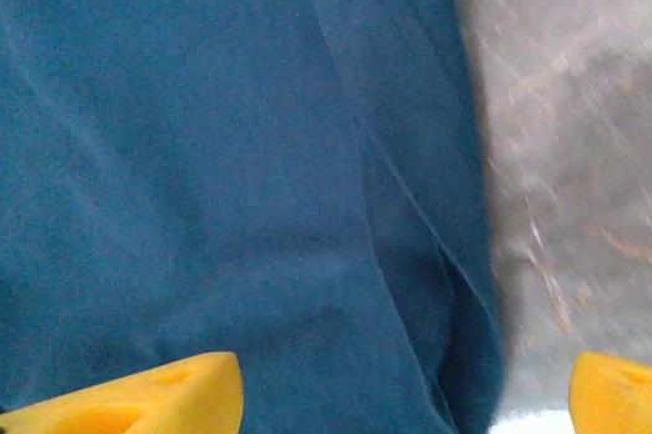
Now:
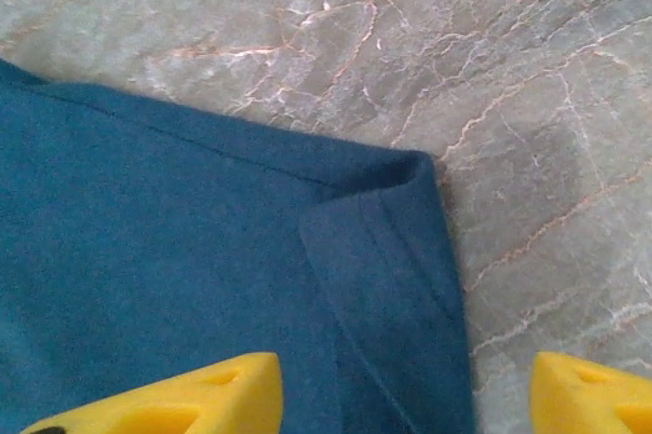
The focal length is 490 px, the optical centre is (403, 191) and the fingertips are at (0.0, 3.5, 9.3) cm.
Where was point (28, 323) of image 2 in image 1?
[100, 127]
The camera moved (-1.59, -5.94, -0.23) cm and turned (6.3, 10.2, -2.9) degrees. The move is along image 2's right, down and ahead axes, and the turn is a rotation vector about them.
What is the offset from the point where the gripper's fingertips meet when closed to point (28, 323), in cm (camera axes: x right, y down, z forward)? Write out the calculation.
Match in image 1: (100, 127)
Lens distortion: small
Corrected for the turn = (100, 127) rotated by (-6.3, -10.2, 2.9) degrees = (-30, 157)
Disparity in y = 157 − 323 = -166 px
Pixels from centre = 157 − 191 = -34 px
Depth = (focal length × move down − pixels from centre × move ahead) ÷ disparity = (490 × (-5.94) − (-34) × (-0.23)) ÷ (-166) = (-2910.6 − 7.82) ÷ (-166) = -2918.42 ÷ (-166) = 17.6 cm
Right of the camera ≈ -13.7 cm
Down from the camera ≈ 4.8 cm
Offset = (right, down, depth) − fingertips = (-13.7, 4.8, 17.6) − (0.0, 3.5, 9.3) = (-13.7, 1.3, 8.3) cm
Would the fingertips close on that exact spot? no
